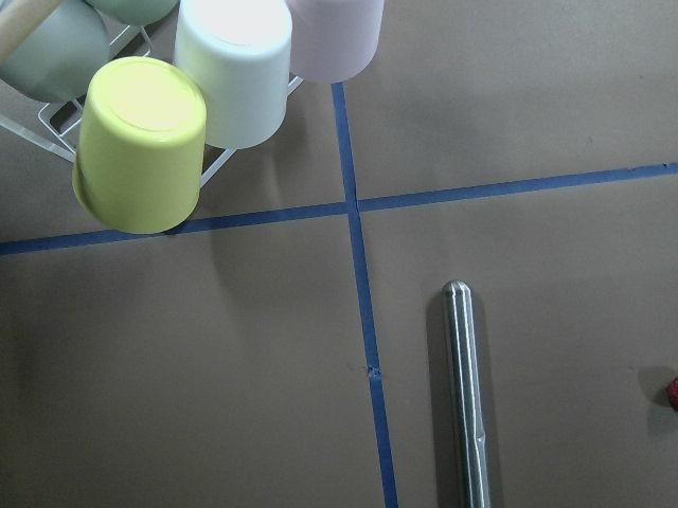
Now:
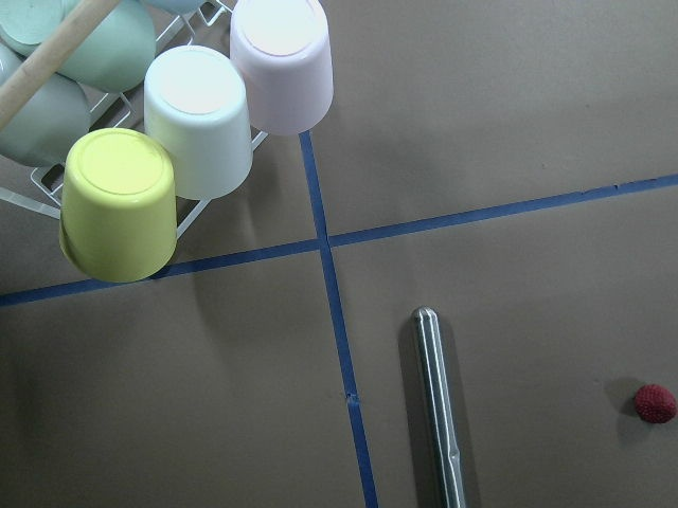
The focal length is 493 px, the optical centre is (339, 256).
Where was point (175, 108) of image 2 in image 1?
[213, 36]
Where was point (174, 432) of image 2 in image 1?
[183, 398]
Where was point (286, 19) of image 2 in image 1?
out of view
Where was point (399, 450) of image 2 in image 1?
[421, 429]
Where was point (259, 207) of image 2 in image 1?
[284, 164]
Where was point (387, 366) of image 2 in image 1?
[412, 341]
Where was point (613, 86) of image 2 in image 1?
[670, 57]
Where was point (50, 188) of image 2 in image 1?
[59, 130]
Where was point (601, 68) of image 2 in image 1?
[658, 37]
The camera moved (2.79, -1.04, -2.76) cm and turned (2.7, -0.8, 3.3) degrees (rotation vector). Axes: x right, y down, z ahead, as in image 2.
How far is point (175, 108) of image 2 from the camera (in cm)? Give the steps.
Match in image 1: (213, 36)
Lens distortion: small
With the camera's turn undone = (213, 36) rotated by (-2.7, 0.8, -3.3) degrees = (211, 71)
Disparity in y = 71 - 108 = -37 px
Pixels from centre = 71 - 256 = -185 px
Depth = (focal length * move down - pixels from centre * move ahead) / disparity = (493 * (-1.04) - (-185) * (-2.76)) / (-37) = (-512.72 - 510.6) / (-37) = -1023.32 / (-37) = 27.7 cm
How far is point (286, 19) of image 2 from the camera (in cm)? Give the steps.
Match in image 1: out of view, so can't triangulate
Estimated depth ≈ 29.4 cm
